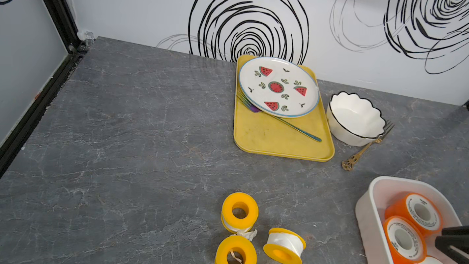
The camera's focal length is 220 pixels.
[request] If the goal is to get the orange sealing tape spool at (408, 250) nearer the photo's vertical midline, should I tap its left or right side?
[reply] Right.
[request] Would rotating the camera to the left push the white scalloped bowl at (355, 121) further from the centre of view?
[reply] Yes.
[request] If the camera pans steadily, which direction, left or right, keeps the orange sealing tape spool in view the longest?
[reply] Right.
